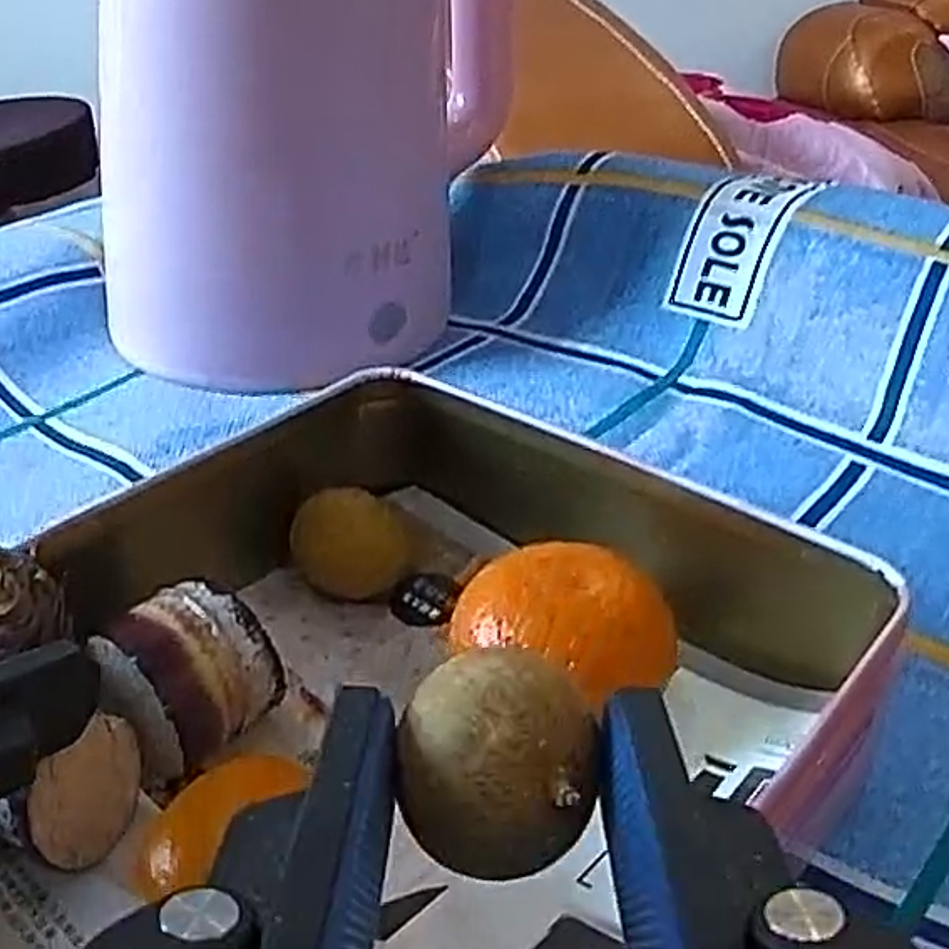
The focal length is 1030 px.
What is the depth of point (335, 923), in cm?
8.0
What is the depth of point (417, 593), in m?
0.252
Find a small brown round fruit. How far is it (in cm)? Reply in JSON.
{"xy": [79, 790], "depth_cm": 17.0}
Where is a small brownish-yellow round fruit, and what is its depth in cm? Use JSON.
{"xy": [497, 737], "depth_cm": 11.0}
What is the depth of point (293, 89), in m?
0.312
